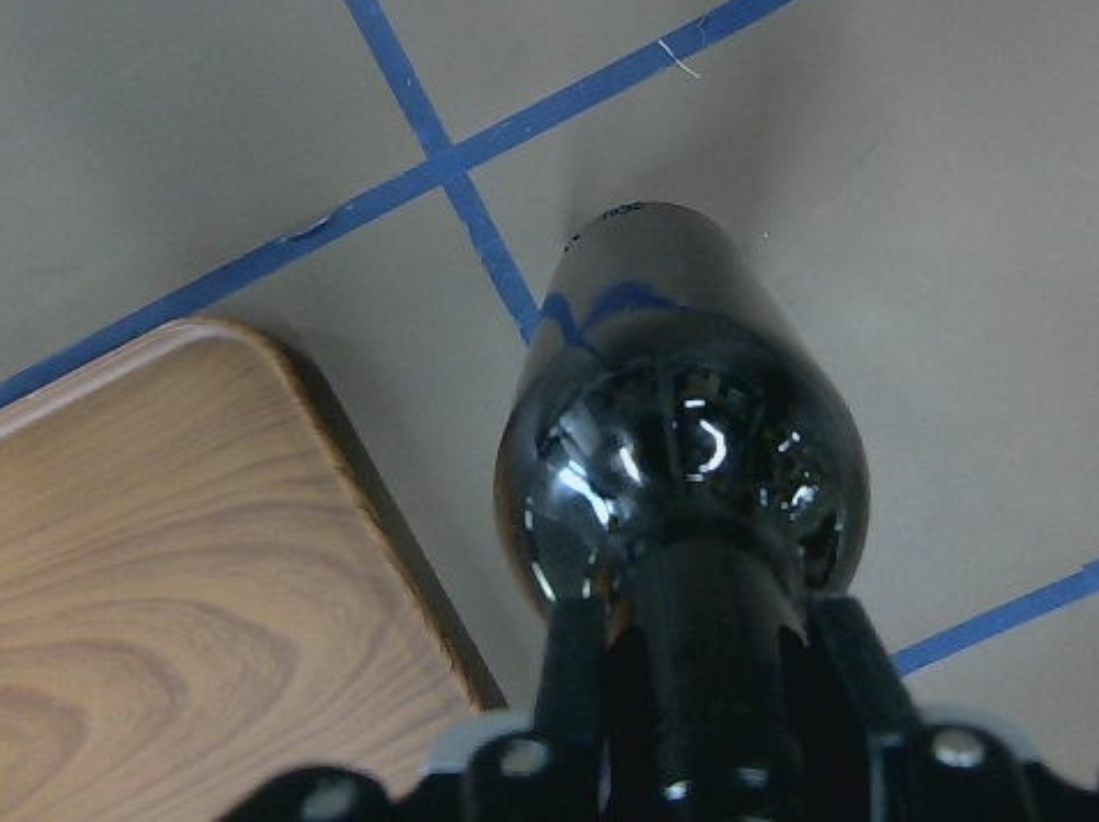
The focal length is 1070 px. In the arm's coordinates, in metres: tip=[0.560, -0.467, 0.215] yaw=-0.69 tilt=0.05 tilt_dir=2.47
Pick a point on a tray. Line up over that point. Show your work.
Tray: at (114, 569)
Going straight down, the gripper lands at: (694, 360)
Gap right in the picture ≈ -0.221 m
Gap up in the picture ≈ -0.078 m
Picture right, in the arm's axes = (cos(yaw), sin(yaw)) = (cos(-0.69), sin(-0.69)) = (0.771, -0.637)
Picture up, in the arm's axes = (-sin(yaw), cos(yaw)) = (0.637, 0.771)
Move = gap right × picture right + gap up × picture up = -0.221 × (0.771, -0.637) + (-0.078) × (0.637, 0.771) = (-0.220, 0.081) m
New position = tip + move = (0.560, -0.467) + (-0.220, 0.081) = (0.340, -0.386) m
Length of the move = √((-0.220)² + 0.081²) = 0.234 m
Lined up before the move (within 0.02 m)? 0.234 ≥ 0.02, so no
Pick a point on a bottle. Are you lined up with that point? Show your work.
Bottle: at (683, 452)
Going straight down, the gripper lands at: (694, 360)
Gap right in the picture ≈ -0.003 m
Gap up in the picture ≈ 0.024 m (as if seen from straight overhead; perspective puts the point's pixel below the landing spot)
Picture right, in the arm's axes = (cos(yaw), sin(yaw)) = (cos(-0.69), sin(-0.69)) = (0.771, -0.637)
Picture up, in the arm's axes = (-sin(yaw), cos(yaw)) = (0.637, 0.771)
Move = gap right × picture right + gap up × picture up = -0.003 × (0.771, -0.637) + 0.024 × (0.637, 0.771) = (0.013, 0.020) m
New position = tip + move = (0.560, -0.467) + (0.013, 0.020) = (0.573, -0.447) m
Length of the move = √(0.013² + 0.020²) = 0.024 m
Lined up (within 0.02 m)? 0.024 ≥ 0.02, so no
